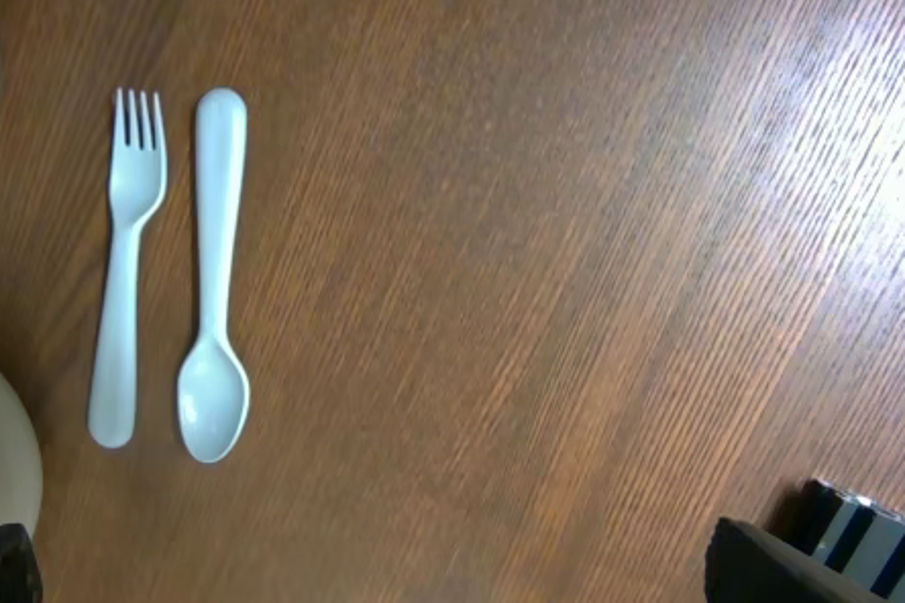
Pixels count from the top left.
Input: In gripper coordinates, how is the fork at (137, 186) offset from the fingertips, in centimetres? Answer in JSON. Use signs: + is left and down and forward.
Output: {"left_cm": 9.6, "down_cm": -0.4, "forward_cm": 21.3}
Input: State the distance between the gripper fingertips and the white spoon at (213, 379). Use centimetres. Answer in JSON.
Output: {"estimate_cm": 21.0}
